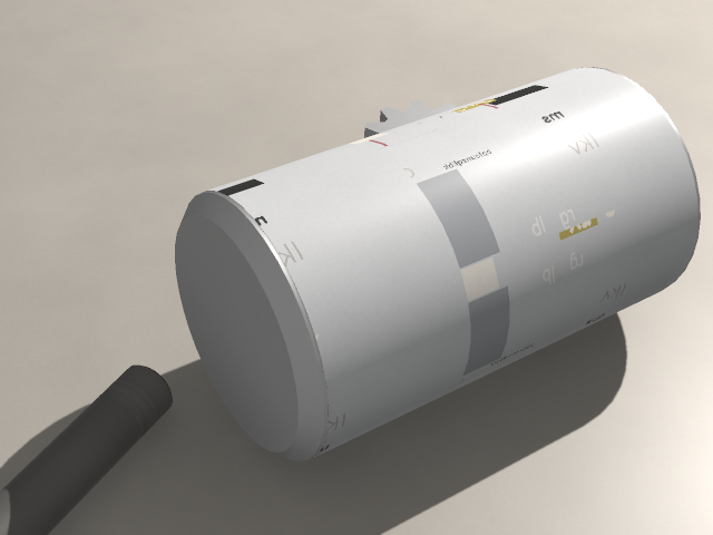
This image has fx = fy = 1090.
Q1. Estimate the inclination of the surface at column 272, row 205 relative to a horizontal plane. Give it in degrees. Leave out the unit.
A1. 1

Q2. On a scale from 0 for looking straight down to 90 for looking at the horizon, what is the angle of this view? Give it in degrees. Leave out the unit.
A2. 50

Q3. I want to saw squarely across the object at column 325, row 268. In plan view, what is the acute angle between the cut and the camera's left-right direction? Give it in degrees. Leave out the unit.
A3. 54

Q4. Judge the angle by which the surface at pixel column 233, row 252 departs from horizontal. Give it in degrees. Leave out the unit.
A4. 89

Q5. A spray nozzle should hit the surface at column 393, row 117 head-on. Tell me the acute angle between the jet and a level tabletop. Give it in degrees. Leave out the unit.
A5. 90

